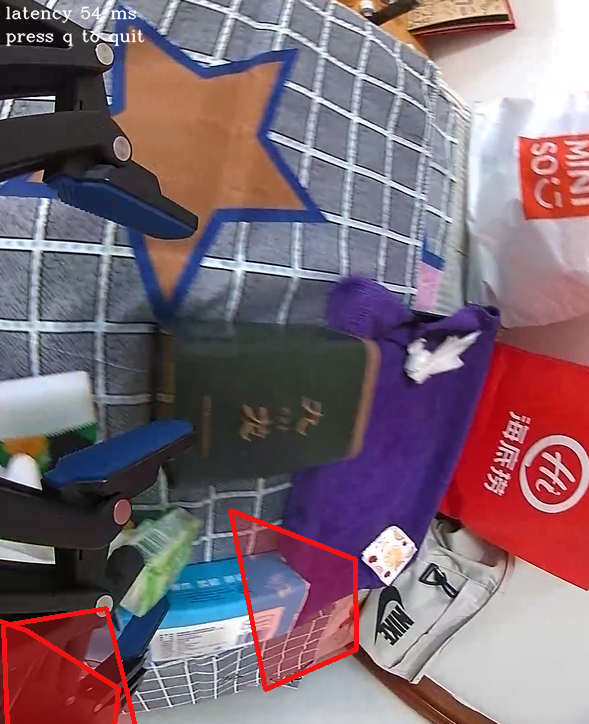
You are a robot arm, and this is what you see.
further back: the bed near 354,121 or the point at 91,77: the bed near 354,121
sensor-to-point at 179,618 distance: 19.3 centimetres
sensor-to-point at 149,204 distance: 7.9 centimetres
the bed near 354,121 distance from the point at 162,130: 14.5 centimetres
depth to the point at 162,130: 15.1 centimetres
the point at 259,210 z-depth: 19.7 centimetres
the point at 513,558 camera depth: 34.3 centimetres
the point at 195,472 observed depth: 15.7 centimetres
